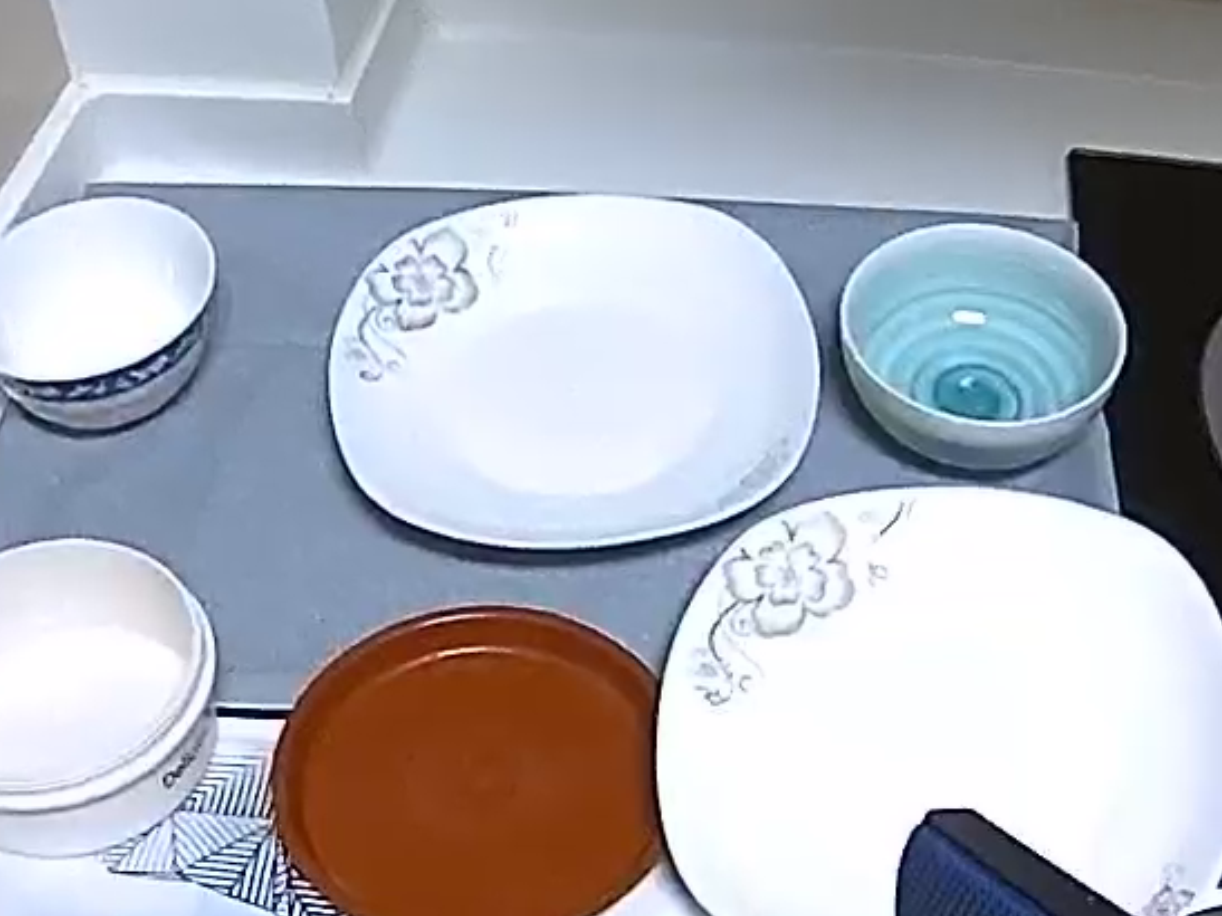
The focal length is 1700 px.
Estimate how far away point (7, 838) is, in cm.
59.3
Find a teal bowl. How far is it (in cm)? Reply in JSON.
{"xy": [979, 347], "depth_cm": 69.8}
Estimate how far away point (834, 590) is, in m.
0.618
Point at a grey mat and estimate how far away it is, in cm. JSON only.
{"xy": [275, 474], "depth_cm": 71.6}
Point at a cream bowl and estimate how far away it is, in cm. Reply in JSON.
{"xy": [56, 698], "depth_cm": 62.6}
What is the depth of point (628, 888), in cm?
55.7
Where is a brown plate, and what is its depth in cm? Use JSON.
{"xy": [470, 776], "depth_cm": 59.5}
